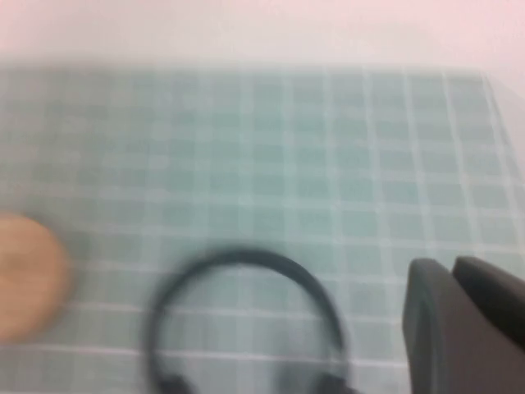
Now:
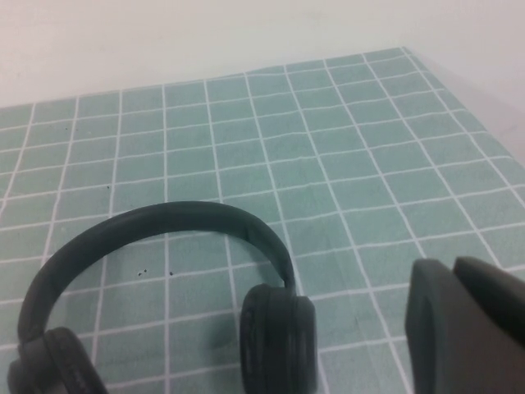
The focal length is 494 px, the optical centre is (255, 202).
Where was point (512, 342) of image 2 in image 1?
on the gripper
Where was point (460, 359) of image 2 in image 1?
on the gripper
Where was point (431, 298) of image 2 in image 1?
on the gripper
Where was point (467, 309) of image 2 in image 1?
on the gripper
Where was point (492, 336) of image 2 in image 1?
on the gripper
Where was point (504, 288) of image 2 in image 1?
on the gripper
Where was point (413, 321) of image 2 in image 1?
on the gripper
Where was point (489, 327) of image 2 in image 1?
on the gripper
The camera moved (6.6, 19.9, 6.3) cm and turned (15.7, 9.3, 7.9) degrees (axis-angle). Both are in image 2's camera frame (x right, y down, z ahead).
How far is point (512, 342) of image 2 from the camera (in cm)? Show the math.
Match in image 1: it moves with the camera, so can't triangulate
Depth ~ 8.2 cm
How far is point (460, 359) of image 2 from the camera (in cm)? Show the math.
Match in image 1: it moves with the camera, so can't triangulate
Depth ~ 7.7 cm
